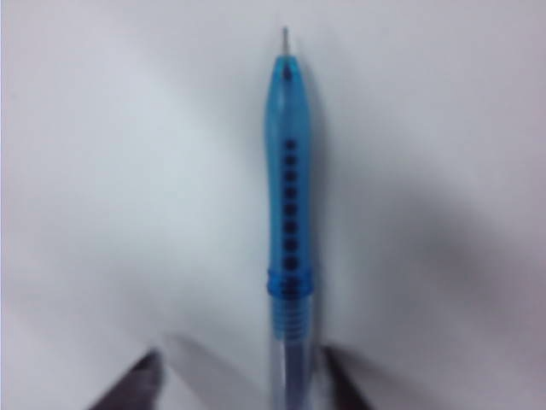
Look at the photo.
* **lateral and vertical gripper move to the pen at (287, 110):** right: 0.010 m / up: 0.056 m
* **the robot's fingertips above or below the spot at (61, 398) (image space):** above
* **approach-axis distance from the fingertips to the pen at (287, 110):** 0.016 m
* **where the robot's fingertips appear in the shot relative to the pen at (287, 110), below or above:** below
